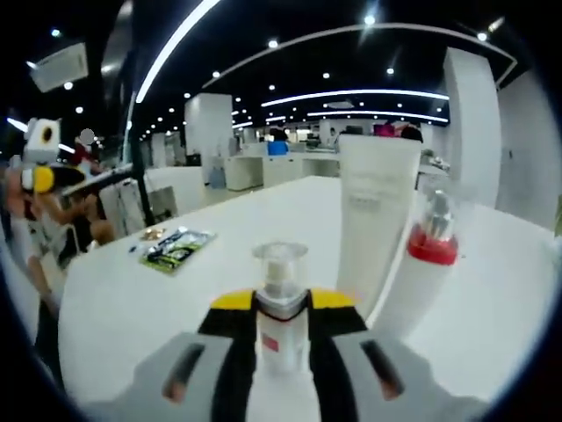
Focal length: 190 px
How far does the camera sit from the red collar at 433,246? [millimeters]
81
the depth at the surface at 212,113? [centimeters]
404.1
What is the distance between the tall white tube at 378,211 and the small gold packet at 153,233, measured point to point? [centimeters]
49.2
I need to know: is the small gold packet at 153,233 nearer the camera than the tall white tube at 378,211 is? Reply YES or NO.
NO
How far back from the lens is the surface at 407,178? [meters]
0.095
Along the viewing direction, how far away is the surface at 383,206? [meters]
0.109
